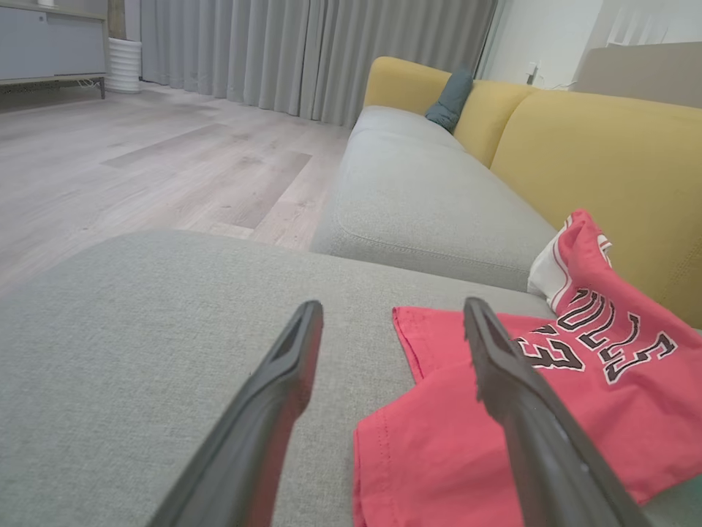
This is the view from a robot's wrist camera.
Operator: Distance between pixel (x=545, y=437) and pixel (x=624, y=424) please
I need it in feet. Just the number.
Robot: 0.8
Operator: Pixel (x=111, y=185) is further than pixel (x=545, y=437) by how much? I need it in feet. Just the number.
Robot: 4.4
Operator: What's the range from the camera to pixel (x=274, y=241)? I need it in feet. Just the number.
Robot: 4.0
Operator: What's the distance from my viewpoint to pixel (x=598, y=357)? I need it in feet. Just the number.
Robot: 1.0
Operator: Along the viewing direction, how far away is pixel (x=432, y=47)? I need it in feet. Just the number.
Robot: 10.6
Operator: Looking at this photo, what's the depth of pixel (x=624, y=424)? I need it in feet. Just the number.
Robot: 0.7
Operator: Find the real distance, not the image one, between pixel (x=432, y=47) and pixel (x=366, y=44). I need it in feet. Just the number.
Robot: 2.0
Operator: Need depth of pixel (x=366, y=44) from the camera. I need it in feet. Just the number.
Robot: 10.8
